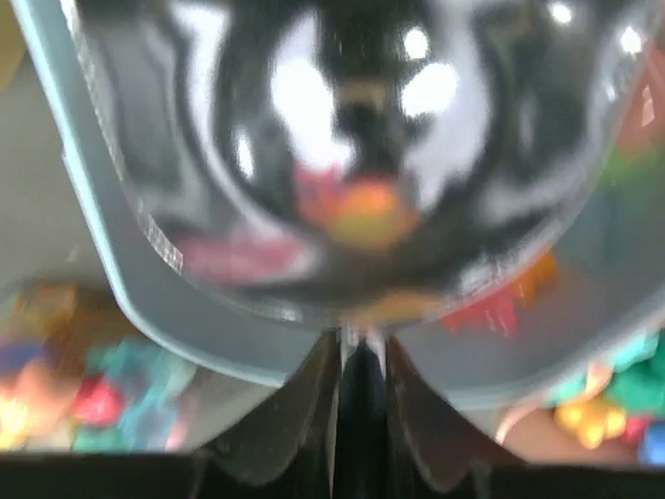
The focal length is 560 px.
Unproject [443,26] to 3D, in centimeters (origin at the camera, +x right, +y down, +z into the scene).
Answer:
(2.0, -3.9, 9.8)

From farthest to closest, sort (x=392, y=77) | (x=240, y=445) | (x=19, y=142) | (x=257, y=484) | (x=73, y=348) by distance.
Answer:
1. (x=73, y=348)
2. (x=19, y=142)
3. (x=392, y=77)
4. (x=240, y=445)
5. (x=257, y=484)

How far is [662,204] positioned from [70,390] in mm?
175

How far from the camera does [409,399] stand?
3.85 inches

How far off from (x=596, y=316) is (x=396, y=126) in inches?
2.46

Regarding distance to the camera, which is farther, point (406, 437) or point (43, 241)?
point (43, 241)

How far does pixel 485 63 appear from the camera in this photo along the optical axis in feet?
0.33

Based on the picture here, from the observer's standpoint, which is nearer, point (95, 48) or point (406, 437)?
point (406, 437)

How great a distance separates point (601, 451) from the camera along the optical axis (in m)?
0.18

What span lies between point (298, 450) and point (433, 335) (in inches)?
2.99

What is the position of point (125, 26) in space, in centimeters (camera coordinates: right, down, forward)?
(-4.0, -4.3, 11.0)

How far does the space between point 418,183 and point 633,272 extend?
50 millimetres

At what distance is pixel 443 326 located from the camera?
0.14m

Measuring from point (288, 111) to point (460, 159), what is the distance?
35mm

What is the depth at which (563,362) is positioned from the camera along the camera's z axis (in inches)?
4.98

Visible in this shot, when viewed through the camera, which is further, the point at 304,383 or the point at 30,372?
the point at 30,372

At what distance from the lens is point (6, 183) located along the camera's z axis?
167 millimetres

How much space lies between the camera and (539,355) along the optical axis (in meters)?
0.13

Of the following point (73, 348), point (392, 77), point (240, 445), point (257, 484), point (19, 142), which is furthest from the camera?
point (73, 348)

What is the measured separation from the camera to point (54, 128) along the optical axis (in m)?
0.15

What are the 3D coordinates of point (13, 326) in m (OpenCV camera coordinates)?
(-0.102, 0.025, 0.185)

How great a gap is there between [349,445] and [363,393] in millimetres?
10

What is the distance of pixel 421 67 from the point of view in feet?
0.33
